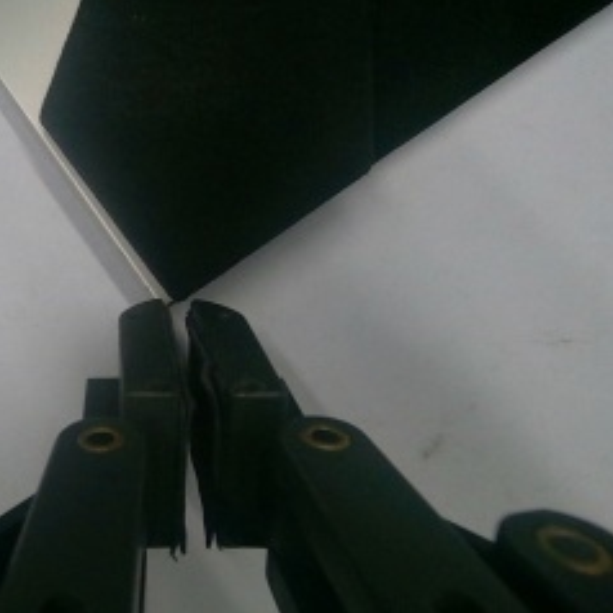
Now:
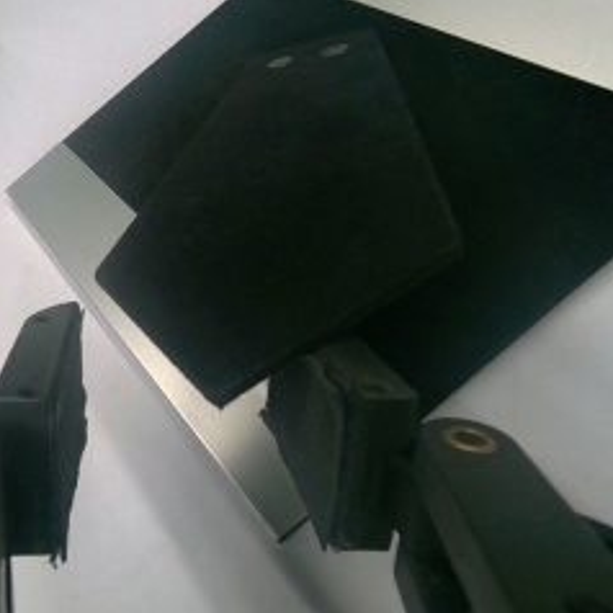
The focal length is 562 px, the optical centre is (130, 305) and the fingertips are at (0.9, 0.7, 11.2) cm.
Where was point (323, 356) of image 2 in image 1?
[337, 74]
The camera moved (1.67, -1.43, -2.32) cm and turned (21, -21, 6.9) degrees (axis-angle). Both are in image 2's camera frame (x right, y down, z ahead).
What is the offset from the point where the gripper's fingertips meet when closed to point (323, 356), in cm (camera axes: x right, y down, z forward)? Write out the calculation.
Same point in image 1: (337, 74)
Lens distortion: small
Without the rotation = (337, 74) rotated by (-21, 21, -6.9) degrees = (562, 230)
Disparity in x = 562 − 323 = 239 px
Pixels from centre = 562 − 130 = 432 px
Depth = (focal length × move right − pixels from centre × move ahead) ÷ disparity = (562 × 1.67 − 432 × (-2.32)) ÷ 239 = (938.54 − (-1002.24)) ÷ 239 = 1940.78 ÷ 239 = 8.1 cm
Right of the camera = (x − centre x) × depth ÷ focal length = (323 − 130) × 8.1 ÷ 562 = 2.8 cm
Down from the camera = (y − centre y) × depth ÷ focal length = (356 − 305) × 8.1 ÷ 562 = 0.7 cm
Offset = (right, down, depth) − fingertips = (2.8, 0.7, 8.1) − (0.9, 0.7, 11.2) = (1.9, 0.0, -3.1) cm
Between the fingers? maybe
